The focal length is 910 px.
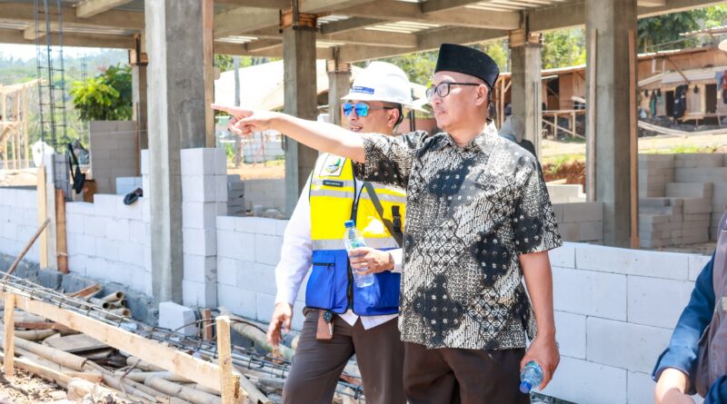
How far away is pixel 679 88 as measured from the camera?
2538 centimetres

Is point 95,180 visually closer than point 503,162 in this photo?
No

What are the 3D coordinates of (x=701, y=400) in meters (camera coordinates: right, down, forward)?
(1.69, 1.00, 4.55)

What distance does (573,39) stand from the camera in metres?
45.2

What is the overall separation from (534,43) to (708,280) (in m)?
16.4

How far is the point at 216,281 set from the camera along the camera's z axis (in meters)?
8.52

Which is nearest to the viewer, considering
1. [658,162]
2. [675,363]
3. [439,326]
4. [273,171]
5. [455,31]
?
[675,363]

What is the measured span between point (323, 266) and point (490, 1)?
43.5 feet

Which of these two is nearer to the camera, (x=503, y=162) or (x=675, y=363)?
(x=675, y=363)

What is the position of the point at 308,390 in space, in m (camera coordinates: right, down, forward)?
(-0.22, 0.75, 3.61)

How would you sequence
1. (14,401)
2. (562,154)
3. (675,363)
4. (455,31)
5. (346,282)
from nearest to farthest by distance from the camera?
(675,363)
(346,282)
(14,401)
(455,31)
(562,154)

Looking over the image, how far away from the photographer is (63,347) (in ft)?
26.3

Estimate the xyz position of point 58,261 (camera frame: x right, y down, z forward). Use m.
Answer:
(-3.83, 0.74, 11.40)

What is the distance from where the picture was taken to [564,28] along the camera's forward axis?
1750 centimetres

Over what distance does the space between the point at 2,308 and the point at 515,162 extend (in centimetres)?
832

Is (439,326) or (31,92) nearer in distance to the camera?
(439,326)

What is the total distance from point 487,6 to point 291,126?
1463 centimetres

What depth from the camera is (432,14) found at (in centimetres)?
1659

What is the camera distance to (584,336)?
17.1 feet

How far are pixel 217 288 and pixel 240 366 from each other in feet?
6.68

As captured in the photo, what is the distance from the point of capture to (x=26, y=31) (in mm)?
19641

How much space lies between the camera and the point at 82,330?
21.3ft

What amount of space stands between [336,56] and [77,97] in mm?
7813
